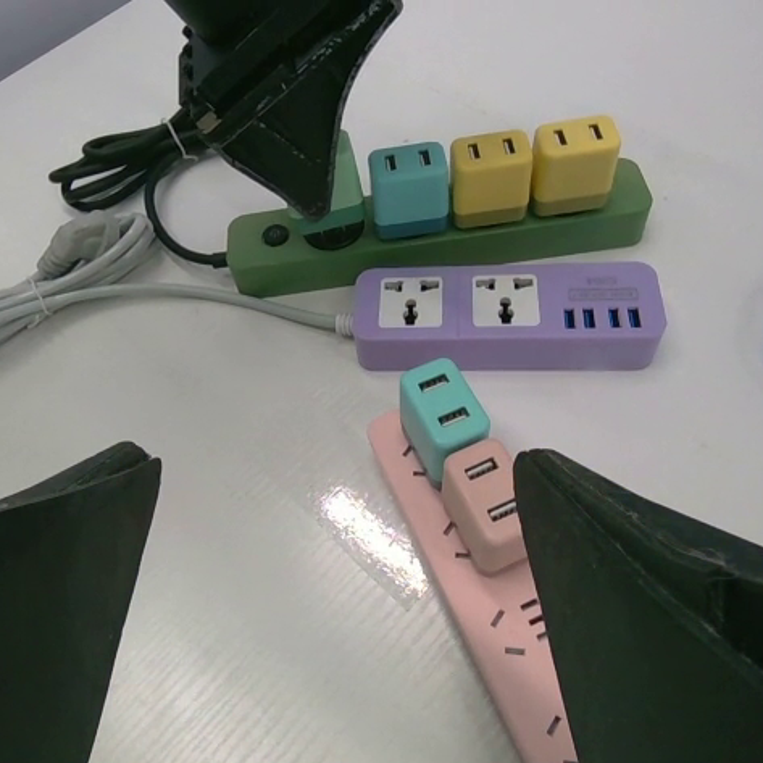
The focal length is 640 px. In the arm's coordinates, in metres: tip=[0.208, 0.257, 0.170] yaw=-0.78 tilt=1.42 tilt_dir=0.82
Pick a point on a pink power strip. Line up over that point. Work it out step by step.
Pink power strip: pixel (497, 612)
Spot straight below the gripper: (394, 609)
Gap right in the image ≈ 0.043 m
Gap up in the image ≈ -0.008 m
Image right, in the arm's axes = (cos(yaw), sin(yaw)) = (cos(-0.78), sin(-0.78)) = (0.711, -0.703)
Image up, in the arm's axes = (-sin(yaw), cos(yaw)) = (0.703, 0.711)
Move = gap right × image right + gap up × image up = 0.043 × (0.711, -0.703) + (-0.008) × (0.703, 0.711) = (0.025, -0.036) m
Goal = tip + move = (0.208, 0.257) + (0.025, -0.036) = (0.233, 0.221) m
Distance to move = √(0.025² + (-0.036)²) = 0.044 m
Lined up to begin with (within 0.02 m)? 0.044 ≥ 0.02, so no
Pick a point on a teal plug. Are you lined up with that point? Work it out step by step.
Teal plug: pixel (410, 173)
Spot straight below the gripper: (394, 609)
Gap right in the image ≈ 0.022 m
Gap up in the image ≈ 0.199 m
Image right, in the arm's axes = (cos(yaw), sin(yaw)) = (cos(-0.78), sin(-0.78)) = (0.711, -0.703)
Image up, in the arm's axes = (-sin(yaw), cos(yaw)) = (0.703, 0.711)
Move = gap right × image right + gap up × image up = 0.022 × (0.711, -0.703) + 0.199 × (0.703, 0.711) = (0.156, 0.126) m
Goal = tip + move = (0.208, 0.257) + (0.156, 0.126) = (0.364, 0.383) m
Distance to move = √(0.156² + 0.126²) = 0.201 m
Lined up (within 0.02 m)? 0.201 ≥ 0.02, so no
